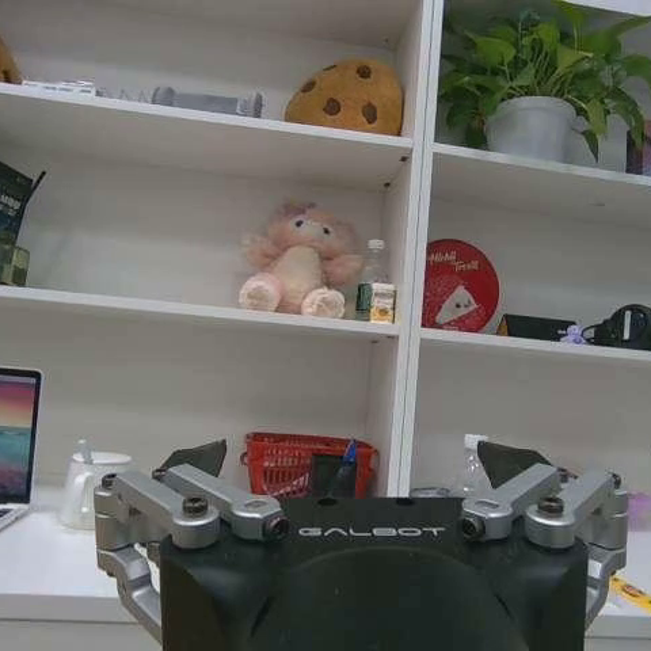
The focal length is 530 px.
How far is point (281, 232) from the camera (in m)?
1.087
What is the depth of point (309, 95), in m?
1.106
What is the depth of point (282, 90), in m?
1.190
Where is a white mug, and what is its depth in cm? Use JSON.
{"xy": [84, 475], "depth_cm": 73.9}
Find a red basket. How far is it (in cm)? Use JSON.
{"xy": [277, 460], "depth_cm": 95.2}
